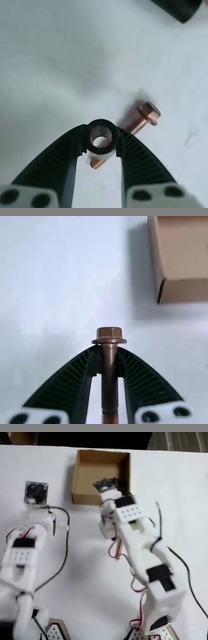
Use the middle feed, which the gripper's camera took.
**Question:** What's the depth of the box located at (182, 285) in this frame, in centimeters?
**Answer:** 19.1cm

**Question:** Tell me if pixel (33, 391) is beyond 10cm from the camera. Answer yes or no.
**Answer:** Yes

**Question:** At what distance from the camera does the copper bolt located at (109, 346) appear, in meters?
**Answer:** 0.124m

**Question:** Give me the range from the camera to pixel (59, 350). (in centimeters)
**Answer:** 21.6cm

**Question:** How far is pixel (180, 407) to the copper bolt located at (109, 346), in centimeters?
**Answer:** 5.8cm

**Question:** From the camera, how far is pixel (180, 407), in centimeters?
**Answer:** 7.6cm

